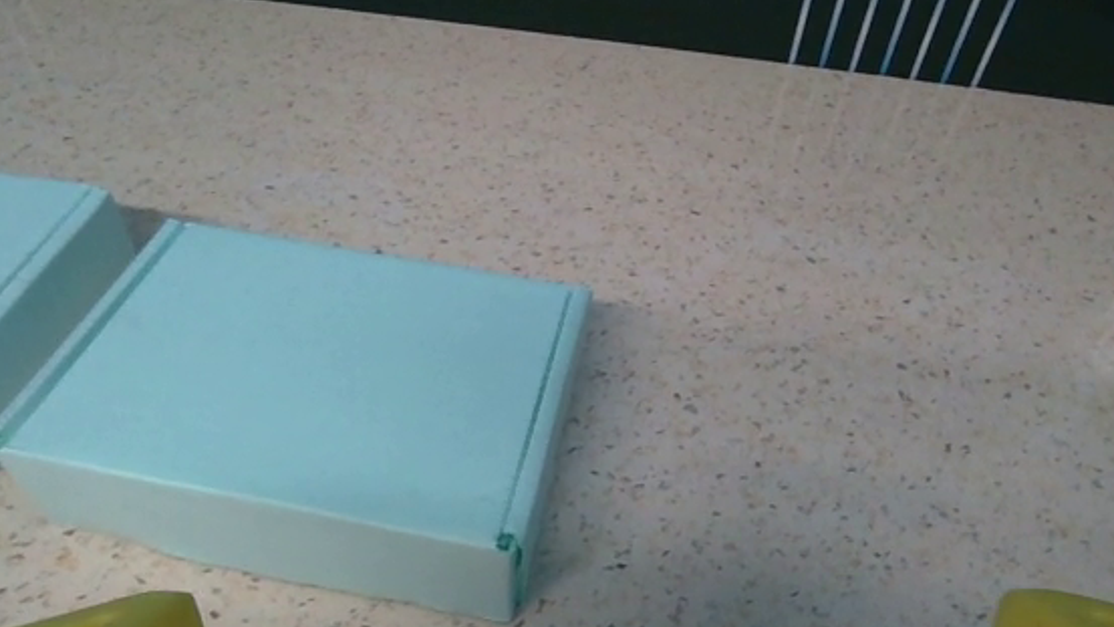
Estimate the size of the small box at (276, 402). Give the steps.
Physical span ≈ 15.3 cm
Edge pixels: (53, 360), (553, 456)
Span in the image = √((553 - 53)² + (456 - 360)²) = 509 px
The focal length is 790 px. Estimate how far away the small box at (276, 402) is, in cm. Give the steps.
Depth = focal length × physical span / span in the image = 790 × 15.3 / 509 = 23.7 cm
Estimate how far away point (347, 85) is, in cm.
42.9
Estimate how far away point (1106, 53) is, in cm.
45.0
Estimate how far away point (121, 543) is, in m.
0.240
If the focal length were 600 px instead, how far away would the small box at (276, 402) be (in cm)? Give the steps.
Depth = focal length × physical span / span in the image = 600 × 15.3 / 509 = 18.0 cm
